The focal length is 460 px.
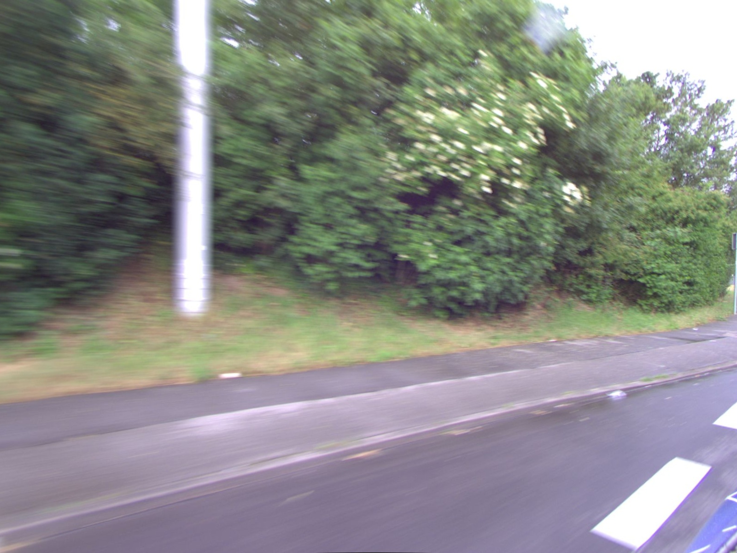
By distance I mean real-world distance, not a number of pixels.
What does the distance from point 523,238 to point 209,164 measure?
572 centimetres

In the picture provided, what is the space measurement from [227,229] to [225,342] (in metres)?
2.43

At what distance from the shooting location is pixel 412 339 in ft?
25.1

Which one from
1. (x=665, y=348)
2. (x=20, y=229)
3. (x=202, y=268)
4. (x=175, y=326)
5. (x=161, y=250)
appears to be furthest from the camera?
(x=665, y=348)

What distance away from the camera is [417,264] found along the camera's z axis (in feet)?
28.0

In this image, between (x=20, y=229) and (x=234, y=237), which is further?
(x=234, y=237)

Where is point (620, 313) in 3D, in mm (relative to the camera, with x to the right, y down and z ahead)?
(6890, 970, 12416)

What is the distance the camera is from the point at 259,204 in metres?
8.51

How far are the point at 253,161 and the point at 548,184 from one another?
5.53 m

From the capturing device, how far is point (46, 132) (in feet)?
18.0

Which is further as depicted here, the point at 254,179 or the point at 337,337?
the point at 254,179

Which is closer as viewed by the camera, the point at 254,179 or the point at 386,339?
the point at 386,339

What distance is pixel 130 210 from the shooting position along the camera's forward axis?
677 centimetres

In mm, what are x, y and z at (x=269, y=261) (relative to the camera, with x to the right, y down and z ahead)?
(-1804, -266, 8322)

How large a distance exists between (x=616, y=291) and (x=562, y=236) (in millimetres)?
4037

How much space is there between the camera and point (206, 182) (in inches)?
283

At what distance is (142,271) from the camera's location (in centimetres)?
759

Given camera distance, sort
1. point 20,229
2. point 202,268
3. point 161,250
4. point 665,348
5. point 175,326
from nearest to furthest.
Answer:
point 20,229 < point 175,326 < point 202,268 < point 161,250 < point 665,348

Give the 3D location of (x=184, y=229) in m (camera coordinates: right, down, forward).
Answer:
(-2.83, -0.69, 7.06)

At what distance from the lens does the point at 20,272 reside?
5444 mm

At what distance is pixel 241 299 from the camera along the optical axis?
7.68m

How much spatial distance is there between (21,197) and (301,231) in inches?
151

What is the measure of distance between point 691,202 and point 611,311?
13.8 ft
